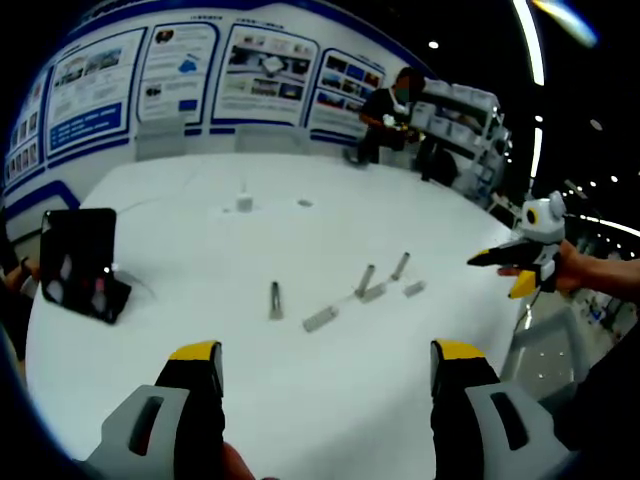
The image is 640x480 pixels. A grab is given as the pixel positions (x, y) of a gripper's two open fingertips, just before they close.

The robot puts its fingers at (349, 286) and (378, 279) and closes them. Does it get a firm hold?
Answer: Yes

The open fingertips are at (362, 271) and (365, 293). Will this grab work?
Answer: Yes

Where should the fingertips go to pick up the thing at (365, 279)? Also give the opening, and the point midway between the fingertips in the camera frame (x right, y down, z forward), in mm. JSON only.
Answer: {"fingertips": [[355, 277], [373, 286]], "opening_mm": 32, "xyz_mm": [62, 57, 314]}

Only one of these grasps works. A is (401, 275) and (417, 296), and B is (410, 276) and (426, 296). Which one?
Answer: B

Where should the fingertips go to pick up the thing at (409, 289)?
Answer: [[405, 282], [422, 293]]

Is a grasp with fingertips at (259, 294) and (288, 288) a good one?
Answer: Yes

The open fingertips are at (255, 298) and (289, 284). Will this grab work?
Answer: Yes

